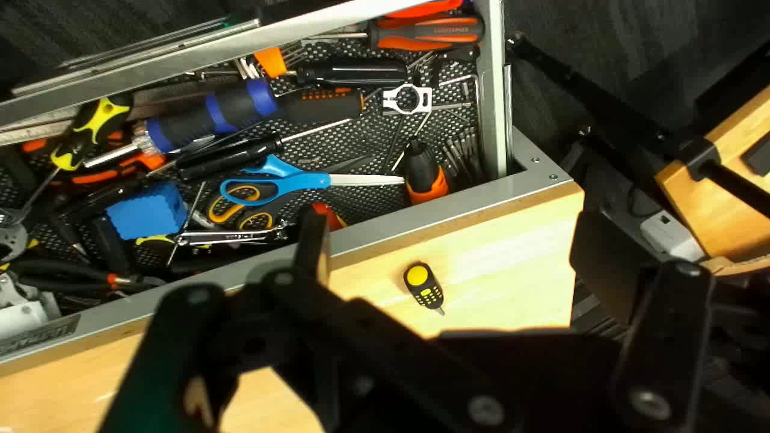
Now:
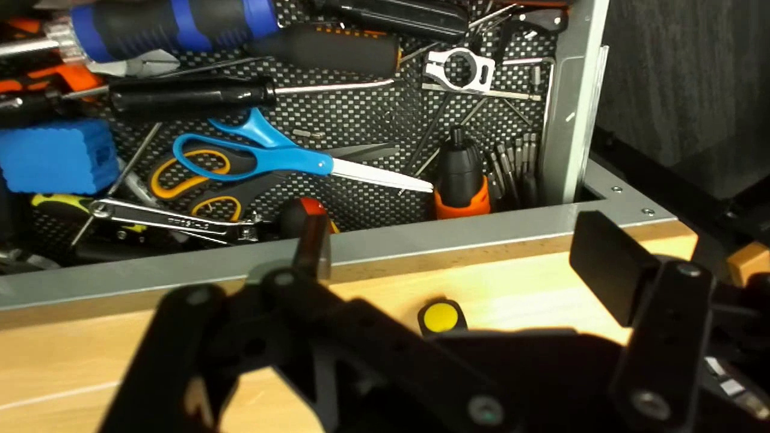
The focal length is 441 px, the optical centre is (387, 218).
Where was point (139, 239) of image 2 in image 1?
[207, 252]
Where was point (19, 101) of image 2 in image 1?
[122, 189]
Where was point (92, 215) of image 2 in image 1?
[177, 244]
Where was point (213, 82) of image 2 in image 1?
[240, 146]
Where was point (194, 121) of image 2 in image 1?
[231, 171]
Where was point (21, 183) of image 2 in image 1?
[129, 234]
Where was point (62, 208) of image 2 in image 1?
[156, 243]
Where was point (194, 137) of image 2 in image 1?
[232, 180]
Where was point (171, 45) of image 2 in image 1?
[211, 133]
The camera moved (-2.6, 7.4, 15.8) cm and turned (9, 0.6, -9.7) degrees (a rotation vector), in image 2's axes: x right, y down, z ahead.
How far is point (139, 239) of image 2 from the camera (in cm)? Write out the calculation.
Match in image 1: (207, 252)
Lens distortion: small
Corrected for the turn = (207, 252) rotated by (-9, -0.6, 9.7) degrees = (189, 291)
Disparity in y = 291 - 239 = 52 px
Pixels from centre = 291 - 218 = 73 px
Depth = (focal length × move down - pixels from centre × move ahead) / disparity = (441 × 7.4 - 73 × 15.8) / 52 = (3263.4 - 1153.4) / 52 = 2110 / 52 = 40.6 cm
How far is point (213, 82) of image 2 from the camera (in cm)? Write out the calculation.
Match in image 1: (240, 146)
Lens distortion: small
Corrected for the turn = (240, 146) rotated by (-9, -0.6, 9.7) degrees = (246, 192)
Disparity in y = 192 - 82 = 110 px
Pixels from centre = 192 - 218 = -26 px
Depth = (focal length × move down - pixels from centre × move ahead) / disparity = (441 × 7.4 - (-26) × 15.8) / 110 = (3263.4 - (-410.8)) / 110 = 3674.2 / 110 = 33.4 cm
